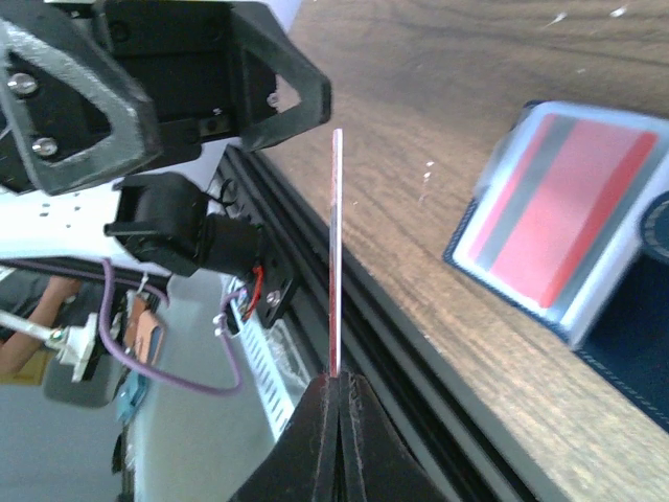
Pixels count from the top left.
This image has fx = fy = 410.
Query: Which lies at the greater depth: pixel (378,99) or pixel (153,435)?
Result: Pixel (153,435)
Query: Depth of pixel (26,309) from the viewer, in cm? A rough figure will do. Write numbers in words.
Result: One hundred twenty-six centimetres
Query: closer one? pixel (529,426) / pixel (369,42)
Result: Pixel (529,426)
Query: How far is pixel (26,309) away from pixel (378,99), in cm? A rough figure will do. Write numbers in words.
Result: One hundred thirty-eight centimetres
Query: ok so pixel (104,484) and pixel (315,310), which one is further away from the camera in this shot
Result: Pixel (104,484)
